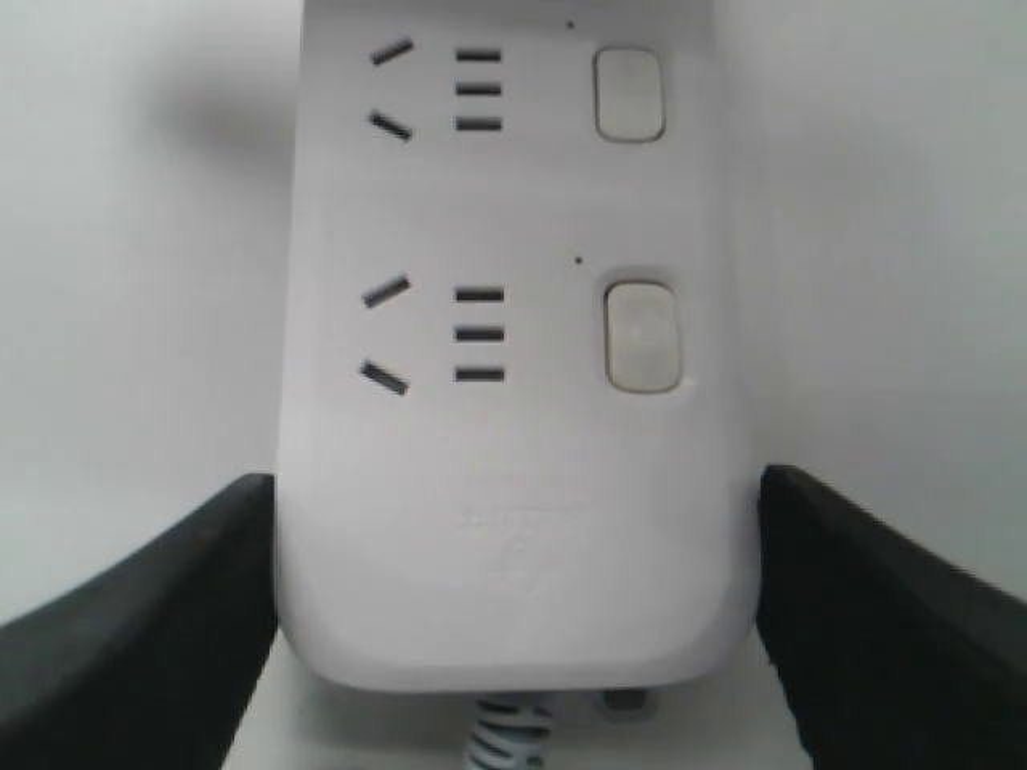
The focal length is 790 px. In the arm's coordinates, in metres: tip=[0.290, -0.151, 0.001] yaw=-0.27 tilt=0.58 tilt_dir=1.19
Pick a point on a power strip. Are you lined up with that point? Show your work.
Power strip: at (514, 546)
Spot straight below the gripper: (521, 559)
Error right in the image ≈ -0.003 m
Error up in the image ≈ 0.002 m
Image right, in the arm's axes = (cos(yaw), sin(yaw)) = (cos(-0.27), sin(-0.27)) = (0.964, -0.267)
Image up, in the arm's axes = (-sin(yaw), cos(yaw)) = (0.267, 0.964)
Move = error right × image right + error up × image up = -0.003 × (0.964, -0.267) + 0.002 × (0.267, 0.964) = (-0.002, 0.003) m
Target = tip + move = (0.290, -0.151) + (-0.002, 0.003) = (0.288, -0.148) m
Distance to move = √((-0.002)² + 0.003²) = 0.004 m
Lined up (within 0.02 m)? 0.004 < 0.02, so yes
